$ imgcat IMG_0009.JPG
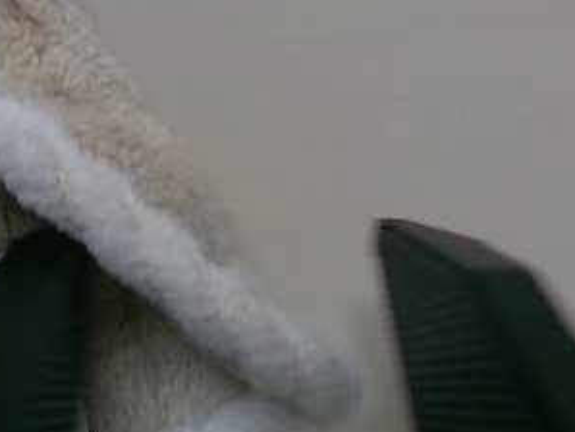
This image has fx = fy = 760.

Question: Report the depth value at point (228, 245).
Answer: 4.3 inches

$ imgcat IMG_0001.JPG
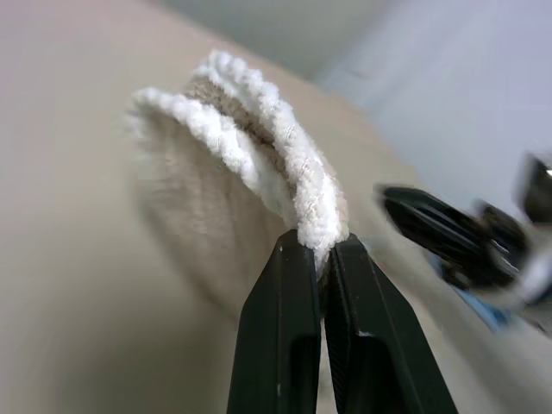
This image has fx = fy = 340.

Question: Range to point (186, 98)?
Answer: 4.7 inches

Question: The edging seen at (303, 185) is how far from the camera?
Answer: 3.3 inches

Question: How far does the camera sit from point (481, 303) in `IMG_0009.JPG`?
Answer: 3.2 inches

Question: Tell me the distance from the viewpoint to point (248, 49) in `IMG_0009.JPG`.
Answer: 4.8 inches

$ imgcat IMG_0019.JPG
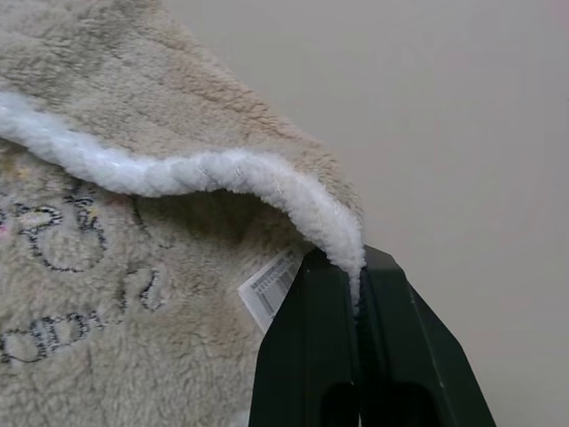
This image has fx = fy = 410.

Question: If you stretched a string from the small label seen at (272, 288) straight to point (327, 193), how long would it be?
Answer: 1.1 inches

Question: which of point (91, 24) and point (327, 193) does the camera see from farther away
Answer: Point (91, 24)

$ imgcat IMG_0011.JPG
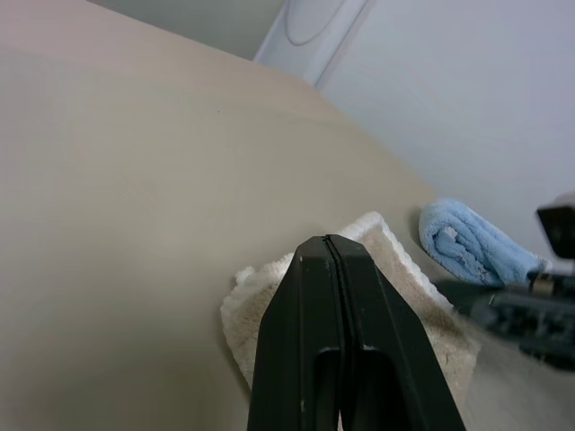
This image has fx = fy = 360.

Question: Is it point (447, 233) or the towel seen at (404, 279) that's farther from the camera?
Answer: Point (447, 233)

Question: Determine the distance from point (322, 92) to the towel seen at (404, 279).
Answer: 28.6 inches

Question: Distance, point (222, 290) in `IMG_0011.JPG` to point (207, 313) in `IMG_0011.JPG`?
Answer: 0.8 inches

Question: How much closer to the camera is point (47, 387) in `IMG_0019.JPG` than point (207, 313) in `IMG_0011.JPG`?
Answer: 3.5 inches

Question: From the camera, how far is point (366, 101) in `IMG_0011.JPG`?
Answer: 32.6 inches

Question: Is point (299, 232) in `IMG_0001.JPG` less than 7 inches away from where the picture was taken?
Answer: Yes

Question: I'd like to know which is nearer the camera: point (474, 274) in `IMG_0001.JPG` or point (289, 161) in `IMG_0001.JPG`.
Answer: Point (289, 161) in `IMG_0001.JPG`

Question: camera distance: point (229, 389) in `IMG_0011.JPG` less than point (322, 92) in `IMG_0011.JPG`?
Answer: Yes

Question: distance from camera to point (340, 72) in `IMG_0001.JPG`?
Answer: 37.1 inches

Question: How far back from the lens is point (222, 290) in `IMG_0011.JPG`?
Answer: 7.5 inches

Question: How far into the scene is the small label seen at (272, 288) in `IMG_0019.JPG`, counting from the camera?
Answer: 3.8 inches

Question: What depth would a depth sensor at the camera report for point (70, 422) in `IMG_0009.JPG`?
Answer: 3.0 inches

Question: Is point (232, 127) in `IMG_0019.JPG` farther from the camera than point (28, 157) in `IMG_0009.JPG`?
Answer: Yes

